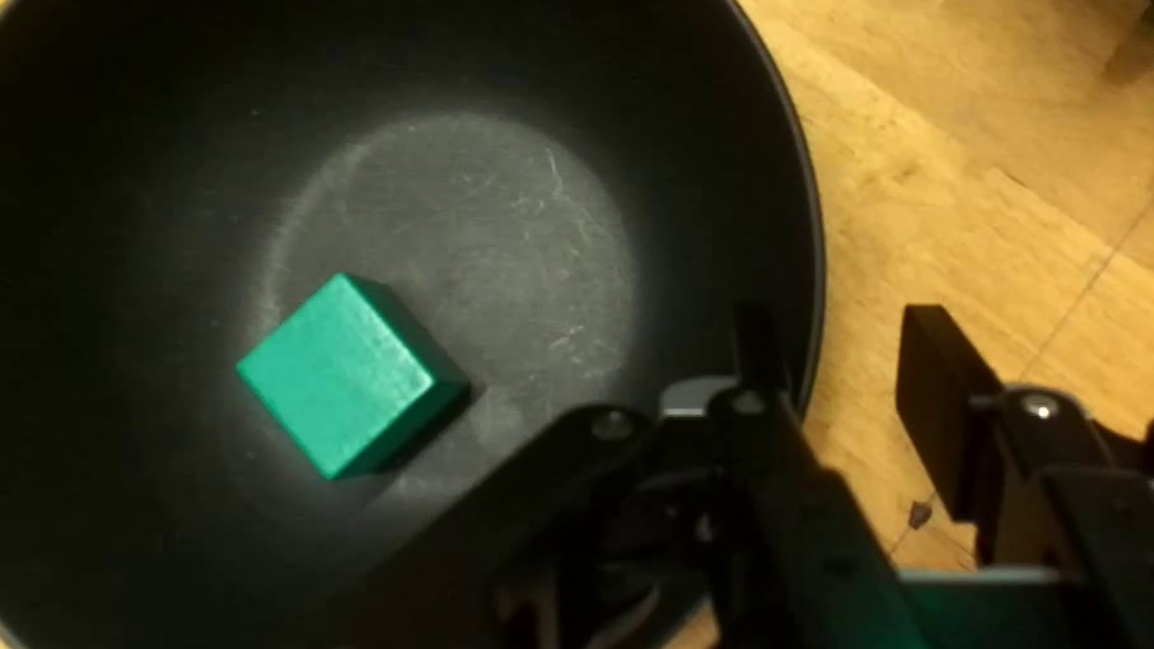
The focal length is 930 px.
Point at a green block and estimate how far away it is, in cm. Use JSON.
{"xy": [351, 374], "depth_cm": 21.0}
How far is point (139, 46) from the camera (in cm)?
20.7
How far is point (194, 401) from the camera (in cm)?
22.1
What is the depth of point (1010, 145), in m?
0.231
